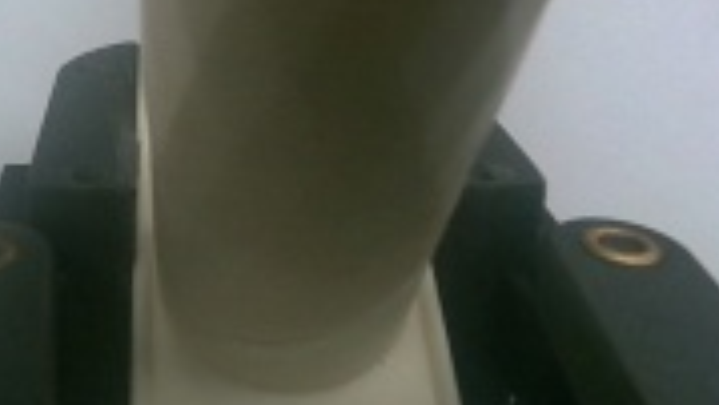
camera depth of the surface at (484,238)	8.8 cm
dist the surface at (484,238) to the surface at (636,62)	19.3 cm
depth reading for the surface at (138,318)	8.1 cm
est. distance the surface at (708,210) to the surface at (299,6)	20.5 cm
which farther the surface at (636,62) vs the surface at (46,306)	The surface at (636,62)
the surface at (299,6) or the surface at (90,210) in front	The surface at (299,6)
